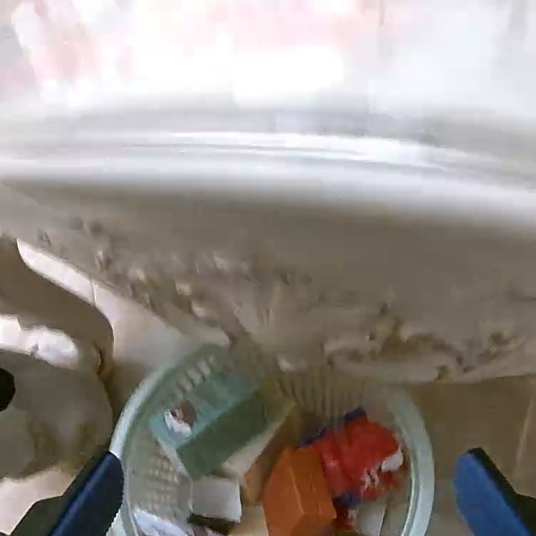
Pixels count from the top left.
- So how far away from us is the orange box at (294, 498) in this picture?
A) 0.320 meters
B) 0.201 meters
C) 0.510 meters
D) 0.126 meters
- A
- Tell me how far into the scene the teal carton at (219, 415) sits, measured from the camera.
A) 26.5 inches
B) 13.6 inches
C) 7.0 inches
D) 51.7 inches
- B
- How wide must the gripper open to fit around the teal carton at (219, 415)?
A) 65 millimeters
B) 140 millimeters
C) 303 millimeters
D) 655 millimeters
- A
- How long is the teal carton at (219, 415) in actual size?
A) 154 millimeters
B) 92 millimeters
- B
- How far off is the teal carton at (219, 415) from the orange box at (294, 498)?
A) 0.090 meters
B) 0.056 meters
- A
